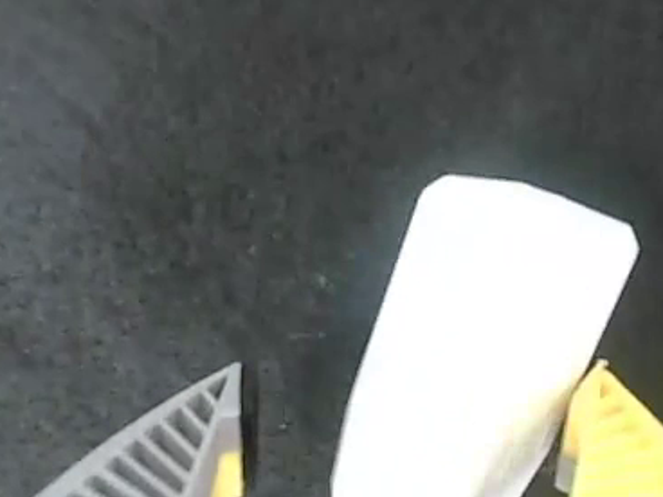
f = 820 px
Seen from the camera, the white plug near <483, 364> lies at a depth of 11cm.
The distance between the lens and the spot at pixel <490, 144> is 12cm.
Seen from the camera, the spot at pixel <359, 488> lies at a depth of 12cm.
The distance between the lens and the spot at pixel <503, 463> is 12cm.
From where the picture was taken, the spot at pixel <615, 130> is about 12cm away.
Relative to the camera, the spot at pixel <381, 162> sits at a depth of 12cm.
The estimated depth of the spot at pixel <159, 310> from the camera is 13cm.
